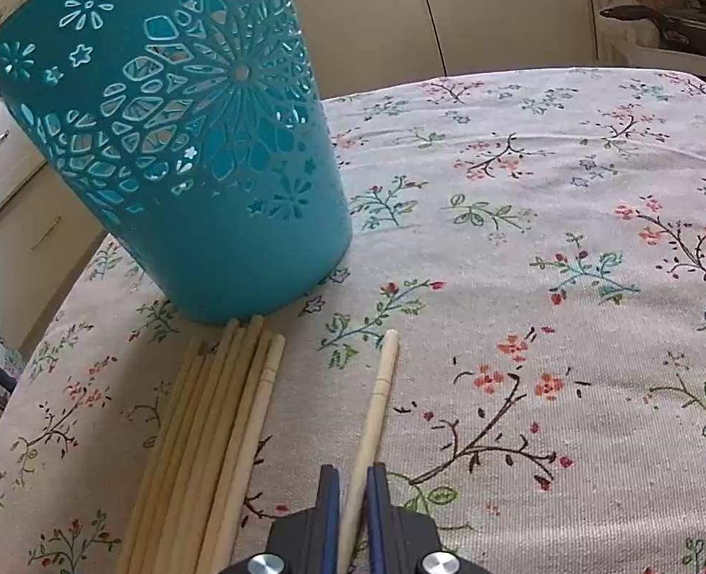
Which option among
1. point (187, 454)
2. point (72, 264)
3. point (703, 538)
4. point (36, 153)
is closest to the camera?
point (703, 538)

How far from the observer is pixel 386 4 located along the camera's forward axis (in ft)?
2.90

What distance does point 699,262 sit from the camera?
0.14 metres

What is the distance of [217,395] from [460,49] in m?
1.01

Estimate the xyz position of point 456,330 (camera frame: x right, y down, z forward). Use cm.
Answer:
(3.7, 1.5, 15.6)

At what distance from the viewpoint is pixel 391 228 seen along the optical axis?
0.694ft

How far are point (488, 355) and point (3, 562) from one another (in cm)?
23.4

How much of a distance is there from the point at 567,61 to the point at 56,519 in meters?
1.13

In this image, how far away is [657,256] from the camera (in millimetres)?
152

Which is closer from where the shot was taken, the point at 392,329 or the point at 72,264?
the point at 392,329

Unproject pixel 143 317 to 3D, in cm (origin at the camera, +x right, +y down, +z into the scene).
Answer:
(-11.4, 1.3, 22.4)

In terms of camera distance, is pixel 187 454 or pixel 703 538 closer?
pixel 703 538

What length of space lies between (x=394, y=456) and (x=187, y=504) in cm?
7.3

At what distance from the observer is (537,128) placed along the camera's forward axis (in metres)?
0.25

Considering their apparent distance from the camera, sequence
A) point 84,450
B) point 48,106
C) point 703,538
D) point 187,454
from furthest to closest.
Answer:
point 84,450 → point 187,454 → point 48,106 → point 703,538

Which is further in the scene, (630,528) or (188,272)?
(188,272)

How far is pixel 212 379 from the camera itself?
17.1 cm

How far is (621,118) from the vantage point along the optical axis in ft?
0.78

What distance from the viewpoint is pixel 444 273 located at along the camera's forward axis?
0.587 feet

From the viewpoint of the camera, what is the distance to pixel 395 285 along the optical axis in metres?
0.18

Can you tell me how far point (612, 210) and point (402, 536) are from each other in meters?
0.17

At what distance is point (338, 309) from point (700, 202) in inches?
7.25

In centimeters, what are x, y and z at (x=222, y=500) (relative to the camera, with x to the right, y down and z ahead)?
(-4.4, 6.8, 12.9)
